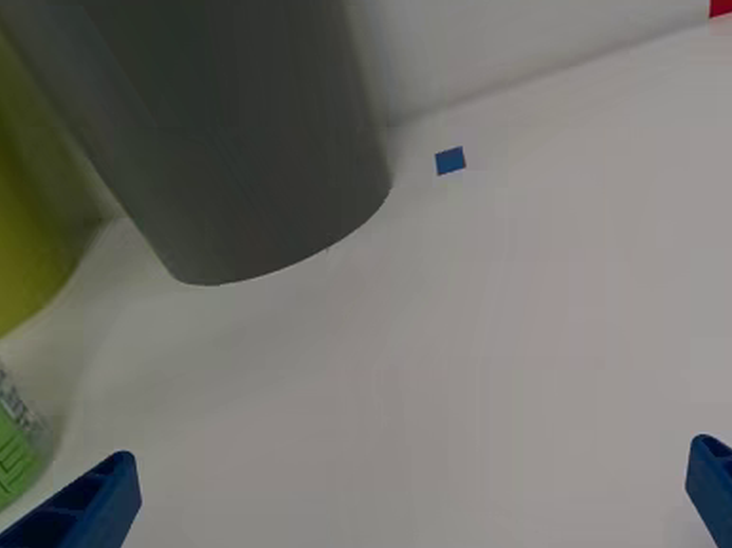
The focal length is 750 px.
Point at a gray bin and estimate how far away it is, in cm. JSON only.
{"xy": [188, 2], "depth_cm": 34.2}
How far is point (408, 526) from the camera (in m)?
0.236
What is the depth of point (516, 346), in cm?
29.8
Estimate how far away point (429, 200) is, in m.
0.440
